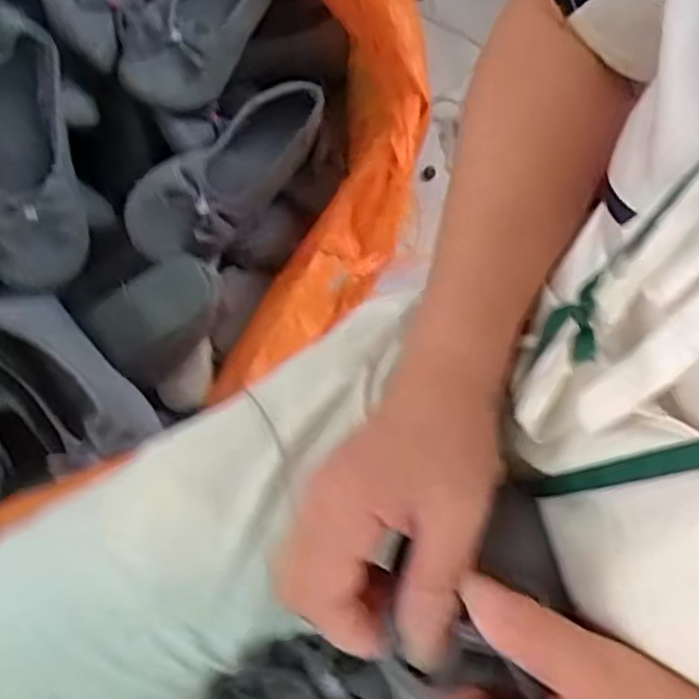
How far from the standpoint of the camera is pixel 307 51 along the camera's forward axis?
844mm

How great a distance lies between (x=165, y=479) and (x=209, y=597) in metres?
0.065

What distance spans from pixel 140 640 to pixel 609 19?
35.9cm

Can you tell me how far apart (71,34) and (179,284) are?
0.261 m

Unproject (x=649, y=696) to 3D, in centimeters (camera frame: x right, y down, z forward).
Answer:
(10.0, 11.6, 23.6)

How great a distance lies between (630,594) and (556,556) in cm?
4.9

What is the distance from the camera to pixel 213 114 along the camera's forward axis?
796 mm

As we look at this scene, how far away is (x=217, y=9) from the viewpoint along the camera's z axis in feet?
2.674

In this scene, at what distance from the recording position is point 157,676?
1.242 feet

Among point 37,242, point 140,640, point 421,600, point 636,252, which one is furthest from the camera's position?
point 37,242

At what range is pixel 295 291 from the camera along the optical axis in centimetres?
65.8

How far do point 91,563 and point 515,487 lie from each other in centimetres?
21.6

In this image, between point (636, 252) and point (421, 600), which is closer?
point (636, 252)

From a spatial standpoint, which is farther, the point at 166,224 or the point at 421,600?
the point at 166,224

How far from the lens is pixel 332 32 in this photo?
0.842 metres

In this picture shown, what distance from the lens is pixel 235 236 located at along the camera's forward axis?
71.5 centimetres

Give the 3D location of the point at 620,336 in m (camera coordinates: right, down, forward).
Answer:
(0.091, -0.004, 0.244)

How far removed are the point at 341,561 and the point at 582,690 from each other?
9.8 centimetres

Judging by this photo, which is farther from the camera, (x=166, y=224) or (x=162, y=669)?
(x=166, y=224)

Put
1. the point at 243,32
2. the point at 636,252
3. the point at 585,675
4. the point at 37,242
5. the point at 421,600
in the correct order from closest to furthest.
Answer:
the point at 636,252
the point at 585,675
the point at 421,600
the point at 37,242
the point at 243,32

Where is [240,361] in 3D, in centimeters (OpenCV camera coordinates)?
(-9.9, 1.2, 69.3)

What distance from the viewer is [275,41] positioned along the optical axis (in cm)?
83.7

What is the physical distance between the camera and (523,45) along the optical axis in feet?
1.130
